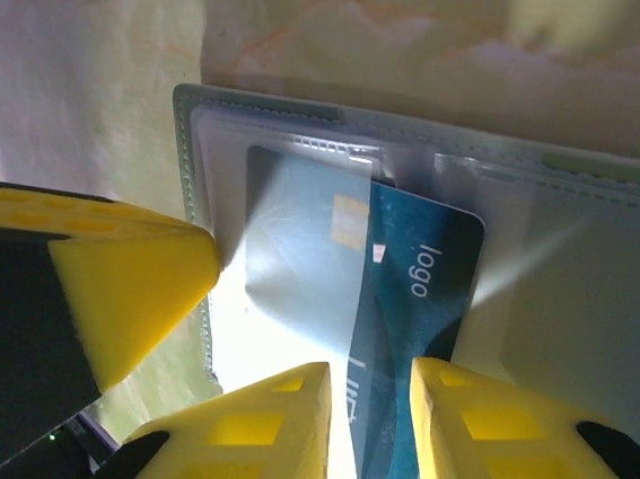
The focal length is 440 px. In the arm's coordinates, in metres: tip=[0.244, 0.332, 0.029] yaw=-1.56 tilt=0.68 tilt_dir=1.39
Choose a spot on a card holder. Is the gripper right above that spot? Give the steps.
Card holder: pixel (632, 179)
Where the gripper would land: (391, 364)
Gap right in the image ≈ 0.039 m
Gap up in the image ≈ 0.046 m
Image right, in the arm's axes = (cos(yaw), sin(yaw)) = (cos(-1.56), sin(-1.56)) = (0.011, -1.000)
Image up, in the arm's axes = (-sin(yaw), cos(yaw)) = (1.000, 0.011)
Move = gap right · image right + gap up · image up = 0.039 · (0.011, -1.000) + 0.046 · (1.000, 0.011) = (0.046, -0.038) m
Target = tip + move = (0.244, 0.332) + (0.046, -0.038) = (0.290, 0.294) m
Distance to move = √(0.046² + (-0.038)²) = 0.060 m
Lined up (within 0.02 m)? 0.060 ≥ 0.02, so no
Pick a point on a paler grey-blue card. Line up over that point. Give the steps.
Paler grey-blue card: pixel (296, 236)
Where the gripper would land: (391, 364)
Gap right in the image ≈ -0.027 m
Gap up in the image ≈ 0.024 m
Image right, in the arm's axes = (cos(yaw), sin(yaw)) = (cos(-1.56), sin(-1.56)) = (0.011, -1.000)
Image up, in the arm's axes = (-sin(yaw), cos(yaw)) = (1.000, 0.011)
Move = gap right · image right + gap up · image up = -0.027 · (0.011, -1.000) + 0.024 · (1.000, 0.011) = (0.024, 0.027) m
Target = tip + move = (0.244, 0.332) + (0.024, 0.027) = (0.268, 0.359) m
Distance to move = √(0.024² + 0.027²) = 0.036 m
Lined up already (within 0.02 m)? 0.036 ≥ 0.02, so no
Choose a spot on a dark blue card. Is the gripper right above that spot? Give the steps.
Dark blue card: pixel (423, 277)
Where the gripper would land: (391, 364)
Gap right in the image ≈ 0.008 m
Gap up in the image ≈ 0.024 m
Image right, in the arm's axes = (cos(yaw), sin(yaw)) = (cos(-1.56), sin(-1.56)) = (0.011, -1.000)
Image up, in the arm's axes = (-sin(yaw), cos(yaw)) = (1.000, 0.011)
Move = gap right · image right + gap up · image up = 0.008 · (0.011, -1.000) + 0.024 · (1.000, 0.011) = (0.024, -0.008) m
Target = tip + move = (0.244, 0.332) + (0.024, -0.008) = (0.268, 0.324) m
Distance to move = √(0.024² + (-0.008)²) = 0.025 m
Lined up (within 0.02 m)? 0.025 ≥ 0.02, so no
